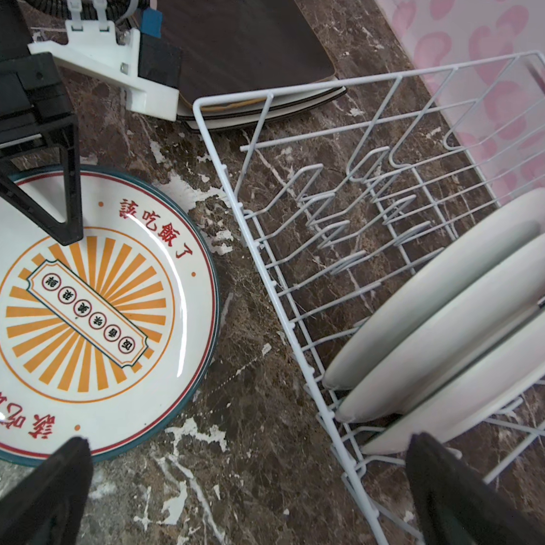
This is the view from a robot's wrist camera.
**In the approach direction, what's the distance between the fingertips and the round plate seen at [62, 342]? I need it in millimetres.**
135 millimetres.

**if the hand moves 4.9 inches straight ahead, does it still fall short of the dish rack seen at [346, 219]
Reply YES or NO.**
YES.

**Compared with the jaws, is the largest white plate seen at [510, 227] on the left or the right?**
Right.

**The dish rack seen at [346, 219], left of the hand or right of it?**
Right.

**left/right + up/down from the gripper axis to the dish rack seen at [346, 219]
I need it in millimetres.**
Right: 116 millimetres, down: 33 millimetres.

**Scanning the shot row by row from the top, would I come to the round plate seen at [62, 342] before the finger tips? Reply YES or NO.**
YES.

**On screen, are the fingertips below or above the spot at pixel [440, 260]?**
Below.

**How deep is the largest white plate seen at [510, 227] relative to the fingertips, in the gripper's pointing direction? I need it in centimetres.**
9.8 centimetres.

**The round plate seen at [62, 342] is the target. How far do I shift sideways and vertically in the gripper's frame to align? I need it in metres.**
Left: 0.138 metres, down: 0.070 metres.

